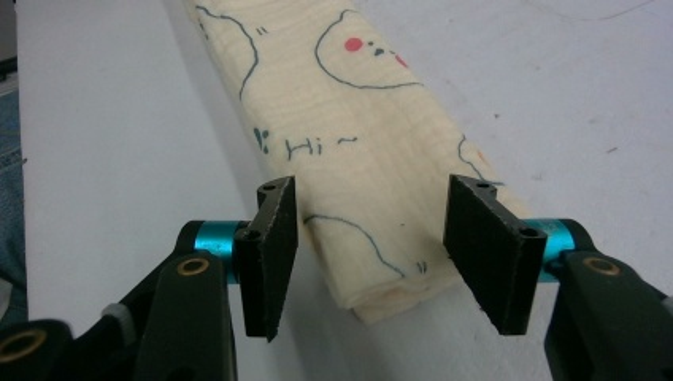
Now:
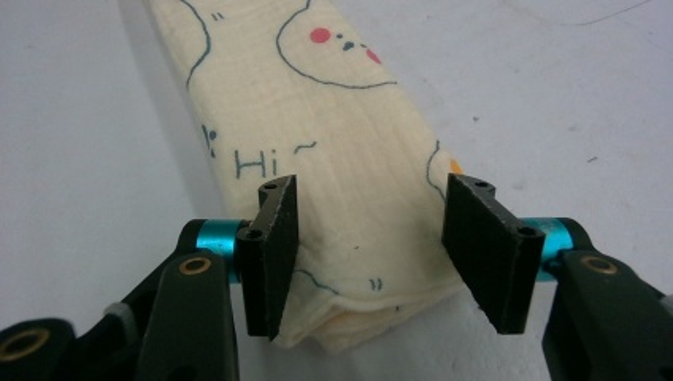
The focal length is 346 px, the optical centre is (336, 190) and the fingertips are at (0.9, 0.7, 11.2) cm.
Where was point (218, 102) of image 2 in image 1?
[267, 107]
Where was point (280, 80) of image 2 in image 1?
[320, 86]
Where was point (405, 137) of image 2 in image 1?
[431, 132]
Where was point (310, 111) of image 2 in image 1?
[348, 113]
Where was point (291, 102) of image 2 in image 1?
[331, 105]
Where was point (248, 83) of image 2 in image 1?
[292, 89]
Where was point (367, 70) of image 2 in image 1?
[396, 73]
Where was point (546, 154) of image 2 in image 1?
[565, 147]
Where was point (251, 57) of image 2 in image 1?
[294, 66]
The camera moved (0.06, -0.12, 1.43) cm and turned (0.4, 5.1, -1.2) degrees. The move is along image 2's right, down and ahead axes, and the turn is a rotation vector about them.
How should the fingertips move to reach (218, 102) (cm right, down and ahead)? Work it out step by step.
Match in image 1: (267, 107)
Lens distortion: small, but the point shifts too little to triangulate reliably
Estimated depth ~ 12.0 cm
Right of the camera = (x - centre x) * depth / focal length = (218 - 336) * 12.0 / 346 = -4.1 cm
Down from the camera = (y - centre y) * depth / focal length = (102 - 190) * 12.0 / 346 = -3.1 cm
From the fingertips = (right, down, depth) - fingertips = (-4.1, -3.1, 12.0) - (0.9, 0.7, 11.2) = (-5.0, -3.8, 0.8) cm
Would closing now pinch that exact spot? no
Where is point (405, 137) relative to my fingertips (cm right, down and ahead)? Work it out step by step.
Match in image 1: (431, 132)
Lens distortion: small
Corrected for the turn = (431, 132) rotated by (-0.4, -5.1, 1.2) degrees = (400, 137)
Disparity in x = 400 - 405 = -5 px, too small to triangulate
Estimated depth ~ 10.6 cm
Right of the camera = (x - centre x) * depth / focal length = (405 - 336) * 10.6 / 346 = 2.1 cm
Down from the camera = (y - centre y) * depth / focal length = (137 - 190) * 10.6 / 346 = -1.6 cm
From the fingertips = (right, down, depth) - fingertips = (2.1, -1.6, 10.6) - (0.9, 0.7, 11.2) = (1.2, -2.3, -0.6) cm
Would closing now pinch that exact spot? no
